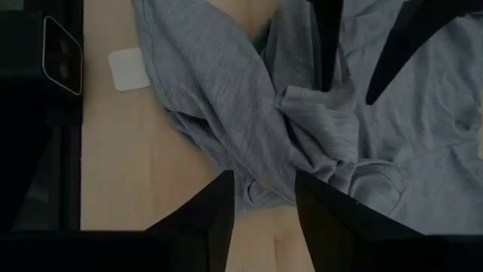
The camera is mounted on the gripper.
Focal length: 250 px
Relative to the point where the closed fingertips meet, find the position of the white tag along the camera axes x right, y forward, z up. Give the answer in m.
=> [-0.105, 0.096, 0.071]
